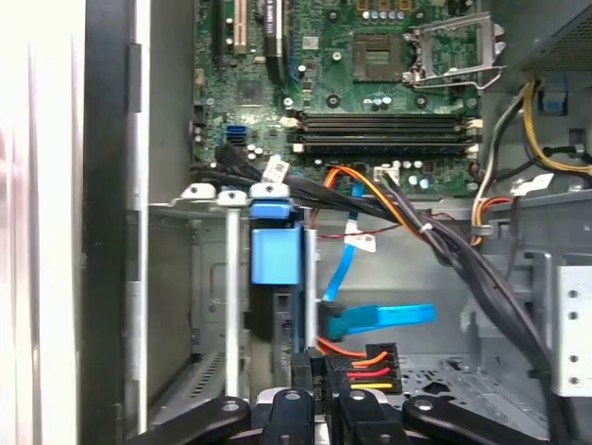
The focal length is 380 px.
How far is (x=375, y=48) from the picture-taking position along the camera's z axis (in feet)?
1.05

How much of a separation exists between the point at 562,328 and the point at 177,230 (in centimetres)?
24.8

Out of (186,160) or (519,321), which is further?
(186,160)

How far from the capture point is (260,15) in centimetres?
31.6

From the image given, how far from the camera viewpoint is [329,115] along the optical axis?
31.3cm

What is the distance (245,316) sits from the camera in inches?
7.10

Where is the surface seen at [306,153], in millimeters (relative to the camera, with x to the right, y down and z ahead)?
(9, -58, 315)

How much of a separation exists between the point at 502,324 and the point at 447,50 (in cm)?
23.3

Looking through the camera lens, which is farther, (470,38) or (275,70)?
(470,38)

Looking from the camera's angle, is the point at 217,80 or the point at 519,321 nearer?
the point at 519,321

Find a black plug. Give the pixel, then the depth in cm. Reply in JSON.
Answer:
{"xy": [385, 362], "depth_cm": 18.3}

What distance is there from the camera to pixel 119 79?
16.3 cm

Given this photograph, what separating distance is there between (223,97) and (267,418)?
10.87 inches

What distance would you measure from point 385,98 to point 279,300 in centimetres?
21.0

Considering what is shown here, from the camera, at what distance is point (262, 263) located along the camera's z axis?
0.577ft

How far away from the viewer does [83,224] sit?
161 mm

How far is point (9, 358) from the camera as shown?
33.4 cm

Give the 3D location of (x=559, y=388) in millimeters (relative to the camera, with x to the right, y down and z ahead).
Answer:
(122, 77, 172)
